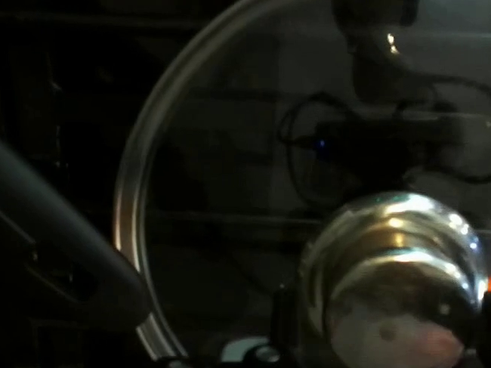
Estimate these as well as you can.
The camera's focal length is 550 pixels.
Please check if the shiny knob at pixel (391, 264)'s width goes beyond 3.6 centimeters. Return a boolean.
true
depth from camera for the shiny knob at pixel (391, 264)
Answer in cm. Tell me briefly.
Estimated at 15.0 centimeters.
